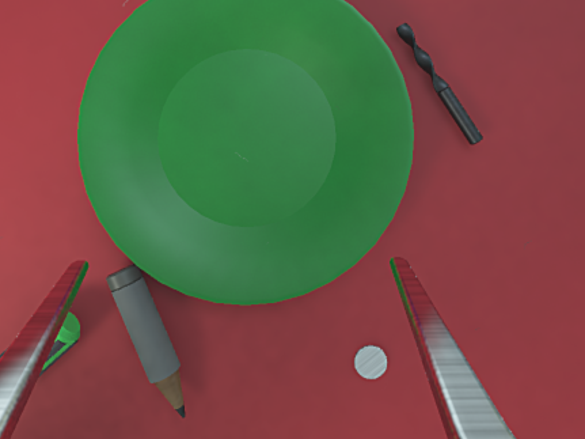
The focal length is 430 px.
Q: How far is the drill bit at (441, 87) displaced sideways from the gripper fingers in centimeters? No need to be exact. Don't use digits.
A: Eleven centimetres to the right
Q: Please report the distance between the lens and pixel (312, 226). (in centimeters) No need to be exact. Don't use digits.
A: Twenty-four centimetres
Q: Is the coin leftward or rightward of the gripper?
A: Right
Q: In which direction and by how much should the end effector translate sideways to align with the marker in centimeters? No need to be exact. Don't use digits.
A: Five centimetres to the left
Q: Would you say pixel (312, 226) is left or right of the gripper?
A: Right
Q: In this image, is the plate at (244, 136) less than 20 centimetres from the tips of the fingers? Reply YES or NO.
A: YES
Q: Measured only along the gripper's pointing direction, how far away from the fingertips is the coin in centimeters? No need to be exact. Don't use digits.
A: Four centimetres
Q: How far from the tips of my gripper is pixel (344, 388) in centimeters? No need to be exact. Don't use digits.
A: Fourteen centimetres
